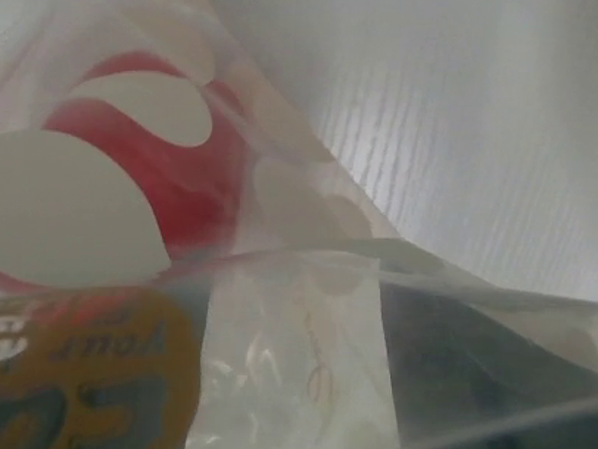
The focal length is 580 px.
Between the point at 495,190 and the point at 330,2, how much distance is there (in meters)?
0.10

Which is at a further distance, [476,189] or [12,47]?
[476,189]

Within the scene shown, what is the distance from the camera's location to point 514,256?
0.25 metres

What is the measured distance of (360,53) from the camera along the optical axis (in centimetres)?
21.6

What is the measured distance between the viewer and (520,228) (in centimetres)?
24.5

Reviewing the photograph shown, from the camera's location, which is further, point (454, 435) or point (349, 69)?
point (349, 69)

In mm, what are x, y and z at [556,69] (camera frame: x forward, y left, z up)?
(226, -103, 62)

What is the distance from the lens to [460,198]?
0.780ft

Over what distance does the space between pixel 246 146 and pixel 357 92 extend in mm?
48

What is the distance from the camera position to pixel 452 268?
234mm

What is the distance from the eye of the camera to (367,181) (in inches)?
9.13

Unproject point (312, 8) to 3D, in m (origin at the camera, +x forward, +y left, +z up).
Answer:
(0.210, -0.005, 0.081)

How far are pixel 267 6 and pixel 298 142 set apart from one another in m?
0.05

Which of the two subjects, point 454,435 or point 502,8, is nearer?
point 454,435

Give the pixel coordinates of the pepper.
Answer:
(189,193)

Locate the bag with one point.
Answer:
(307,384)

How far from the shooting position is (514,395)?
6.7 cm

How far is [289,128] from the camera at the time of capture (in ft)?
0.73
